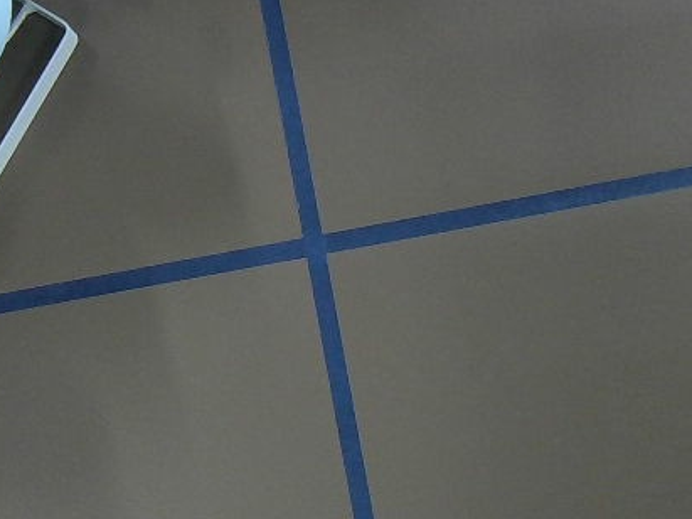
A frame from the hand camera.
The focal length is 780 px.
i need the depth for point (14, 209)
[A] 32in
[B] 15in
B

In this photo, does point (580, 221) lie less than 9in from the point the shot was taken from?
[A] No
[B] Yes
A

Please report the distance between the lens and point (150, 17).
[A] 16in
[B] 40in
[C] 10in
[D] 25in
A

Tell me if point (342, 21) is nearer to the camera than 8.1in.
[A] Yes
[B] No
B

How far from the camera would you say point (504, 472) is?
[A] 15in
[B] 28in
A

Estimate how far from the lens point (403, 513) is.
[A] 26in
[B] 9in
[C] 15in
C

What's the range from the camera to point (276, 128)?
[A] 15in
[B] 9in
A

